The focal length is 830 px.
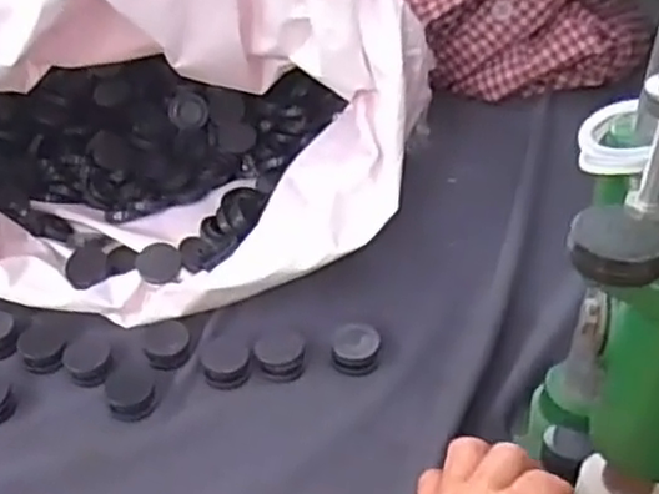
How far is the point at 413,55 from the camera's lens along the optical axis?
0.617 meters

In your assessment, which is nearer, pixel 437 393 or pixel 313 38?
pixel 437 393

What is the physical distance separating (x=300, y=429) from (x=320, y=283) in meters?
0.140

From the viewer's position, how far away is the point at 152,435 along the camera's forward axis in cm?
52.8

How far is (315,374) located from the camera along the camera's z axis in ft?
1.865

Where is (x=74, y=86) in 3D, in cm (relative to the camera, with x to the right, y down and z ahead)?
(-23.4, -14.7, 74.1)

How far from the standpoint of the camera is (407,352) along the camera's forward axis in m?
0.586

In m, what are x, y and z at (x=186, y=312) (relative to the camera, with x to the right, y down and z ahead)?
(-0.104, 0.048, 0.594)

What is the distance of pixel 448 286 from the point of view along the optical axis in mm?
637

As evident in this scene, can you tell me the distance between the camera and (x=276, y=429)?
1.738 feet

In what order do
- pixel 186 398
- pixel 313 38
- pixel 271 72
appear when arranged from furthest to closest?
pixel 271 72 > pixel 313 38 > pixel 186 398

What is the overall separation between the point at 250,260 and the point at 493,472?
0.844ft

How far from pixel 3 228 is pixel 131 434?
0.691 ft

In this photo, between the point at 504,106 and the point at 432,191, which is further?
the point at 504,106

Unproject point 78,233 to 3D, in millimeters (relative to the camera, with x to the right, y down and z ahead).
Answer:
(-204, -11, 654)

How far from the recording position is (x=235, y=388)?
55.9 cm

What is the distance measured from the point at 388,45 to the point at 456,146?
230 millimetres

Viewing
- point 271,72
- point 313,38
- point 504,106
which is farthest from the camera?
point 504,106

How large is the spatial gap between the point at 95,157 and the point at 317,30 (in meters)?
0.247

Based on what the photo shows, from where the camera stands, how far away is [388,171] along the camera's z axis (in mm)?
601

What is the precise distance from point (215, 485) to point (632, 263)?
296 mm

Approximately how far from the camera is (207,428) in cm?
53.4

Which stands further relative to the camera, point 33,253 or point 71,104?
point 71,104
